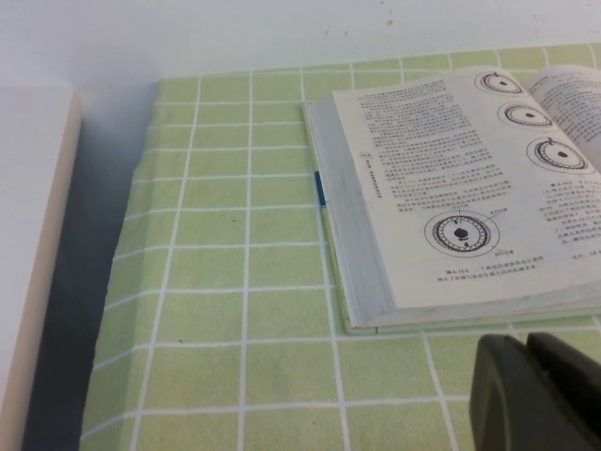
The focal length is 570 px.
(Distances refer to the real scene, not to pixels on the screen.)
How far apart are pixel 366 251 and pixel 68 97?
1.159 feet

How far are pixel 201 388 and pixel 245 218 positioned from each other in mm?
140

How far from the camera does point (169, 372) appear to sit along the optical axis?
299 mm

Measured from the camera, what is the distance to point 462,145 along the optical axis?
16.70 inches

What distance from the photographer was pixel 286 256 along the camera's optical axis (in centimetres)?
36.6

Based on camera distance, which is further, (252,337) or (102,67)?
(102,67)

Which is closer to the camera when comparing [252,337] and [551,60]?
[252,337]

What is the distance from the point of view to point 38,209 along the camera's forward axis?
41.4cm

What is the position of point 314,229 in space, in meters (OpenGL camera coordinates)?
(0.012, 0.003, -0.386)

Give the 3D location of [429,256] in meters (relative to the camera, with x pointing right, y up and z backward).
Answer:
(0.079, -0.014, -0.340)

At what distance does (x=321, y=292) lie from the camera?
340mm

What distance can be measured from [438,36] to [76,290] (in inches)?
19.91

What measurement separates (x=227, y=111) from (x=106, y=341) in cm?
26.4

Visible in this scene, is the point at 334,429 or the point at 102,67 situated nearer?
the point at 334,429

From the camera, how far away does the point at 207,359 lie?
30.5 cm

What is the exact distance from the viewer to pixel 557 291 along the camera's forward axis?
0.31 m

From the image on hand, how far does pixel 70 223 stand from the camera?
647 mm

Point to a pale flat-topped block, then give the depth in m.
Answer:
(28, 244), 0.385 m
